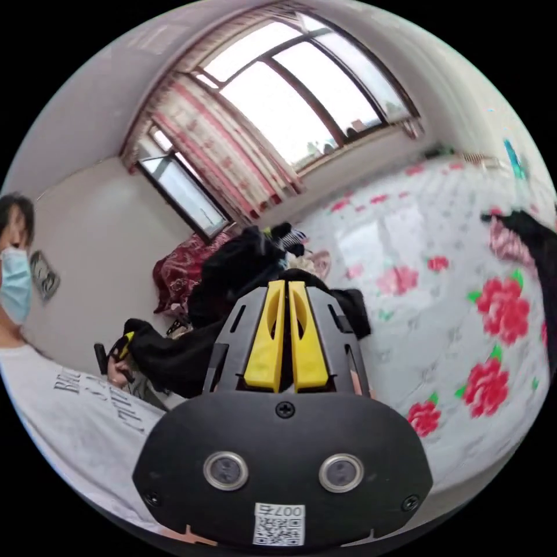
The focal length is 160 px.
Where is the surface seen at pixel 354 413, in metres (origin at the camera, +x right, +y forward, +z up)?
(0.025, 0.041, -0.043)

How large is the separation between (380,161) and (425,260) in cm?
182.3

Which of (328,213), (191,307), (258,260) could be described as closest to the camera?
(258,260)

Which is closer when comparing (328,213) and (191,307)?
(191,307)

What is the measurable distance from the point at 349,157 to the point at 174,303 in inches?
108.91

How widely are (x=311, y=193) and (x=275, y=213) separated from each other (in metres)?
0.555

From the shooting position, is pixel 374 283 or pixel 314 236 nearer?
pixel 374 283

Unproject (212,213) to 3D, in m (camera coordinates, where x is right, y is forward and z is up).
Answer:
(-1.130, 2.411, 1.175)

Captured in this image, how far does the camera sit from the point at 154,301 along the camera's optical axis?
1807 mm

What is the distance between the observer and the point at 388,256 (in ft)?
2.195

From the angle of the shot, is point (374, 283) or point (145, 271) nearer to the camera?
point (374, 283)

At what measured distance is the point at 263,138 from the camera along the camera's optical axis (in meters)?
1.482

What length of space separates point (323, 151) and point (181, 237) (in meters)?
2.480

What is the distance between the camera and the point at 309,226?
157.8cm

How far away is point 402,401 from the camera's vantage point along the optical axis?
0.283 meters

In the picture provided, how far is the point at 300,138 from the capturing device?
163.6cm

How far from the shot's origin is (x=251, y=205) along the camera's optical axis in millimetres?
2070

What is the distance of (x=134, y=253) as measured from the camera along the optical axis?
1674 millimetres

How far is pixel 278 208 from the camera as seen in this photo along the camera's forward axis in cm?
205.1

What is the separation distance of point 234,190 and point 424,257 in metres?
2.226

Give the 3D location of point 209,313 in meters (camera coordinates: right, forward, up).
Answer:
(-0.486, 1.050, -0.195)

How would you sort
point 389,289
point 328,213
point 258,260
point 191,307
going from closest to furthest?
point 389,289 → point 258,260 → point 191,307 → point 328,213

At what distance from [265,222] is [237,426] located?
7.759ft
